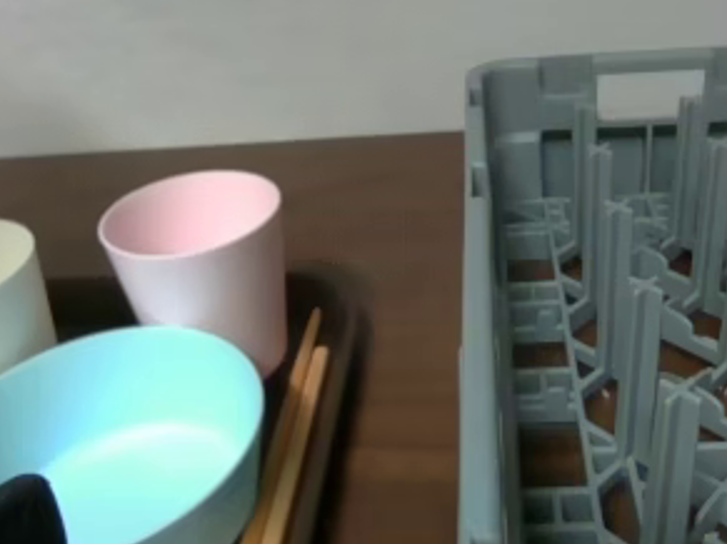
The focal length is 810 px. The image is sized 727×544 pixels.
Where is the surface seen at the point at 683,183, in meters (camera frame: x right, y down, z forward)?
(0.174, -0.048, 0.424)

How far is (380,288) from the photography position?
44.4 cm

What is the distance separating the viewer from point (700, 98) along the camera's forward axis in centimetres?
41.2

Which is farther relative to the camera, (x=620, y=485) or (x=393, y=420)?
(x=393, y=420)

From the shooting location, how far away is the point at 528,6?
56.3 cm

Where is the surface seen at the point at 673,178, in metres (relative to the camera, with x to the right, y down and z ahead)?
(0.176, -0.053, 0.442)

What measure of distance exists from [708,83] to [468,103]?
0.139 meters

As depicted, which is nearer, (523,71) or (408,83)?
(523,71)

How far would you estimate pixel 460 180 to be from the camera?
0.543 metres

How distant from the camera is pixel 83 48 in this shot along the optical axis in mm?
624

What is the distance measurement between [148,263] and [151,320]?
0.111 feet

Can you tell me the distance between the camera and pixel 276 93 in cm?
62.3

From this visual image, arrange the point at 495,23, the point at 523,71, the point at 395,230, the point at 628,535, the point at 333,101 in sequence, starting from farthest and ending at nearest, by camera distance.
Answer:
the point at 333,101, the point at 495,23, the point at 395,230, the point at 523,71, the point at 628,535

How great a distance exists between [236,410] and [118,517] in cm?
5.9

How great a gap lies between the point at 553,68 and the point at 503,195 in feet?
0.253

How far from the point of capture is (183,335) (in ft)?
1.106

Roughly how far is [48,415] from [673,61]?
1.175ft

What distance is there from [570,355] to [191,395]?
16.2 centimetres

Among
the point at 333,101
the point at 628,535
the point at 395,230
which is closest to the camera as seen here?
the point at 628,535

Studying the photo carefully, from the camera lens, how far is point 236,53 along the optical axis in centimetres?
61.0

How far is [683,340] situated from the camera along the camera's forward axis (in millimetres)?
359

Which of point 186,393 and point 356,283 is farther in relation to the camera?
point 356,283

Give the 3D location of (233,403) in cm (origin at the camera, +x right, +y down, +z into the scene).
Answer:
(-4.9, 5.1, 32.5)
